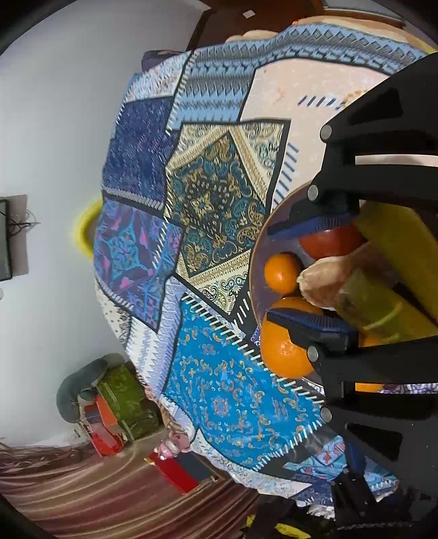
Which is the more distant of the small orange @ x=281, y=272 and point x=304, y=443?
Of the two, the small orange @ x=281, y=272 and point x=304, y=443, the farther is point x=304, y=443.
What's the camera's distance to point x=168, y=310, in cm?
The picture puts point x=168, y=310 at a depth of 32.5 centimeters.
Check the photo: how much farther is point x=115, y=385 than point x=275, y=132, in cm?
With point x=275, y=132 set to zero depth, point x=115, y=385 sits at 98.7 centimeters.
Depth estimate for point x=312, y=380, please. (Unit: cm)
Point x=312, y=380 has a depth from the camera of 17.5 centimeters.
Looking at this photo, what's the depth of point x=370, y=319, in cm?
Point x=370, y=319 appears at a camera distance of 9.6 centimeters.
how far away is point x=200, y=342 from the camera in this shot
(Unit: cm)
From the lens, point x=200, y=342 is about 29.5 centimeters away.
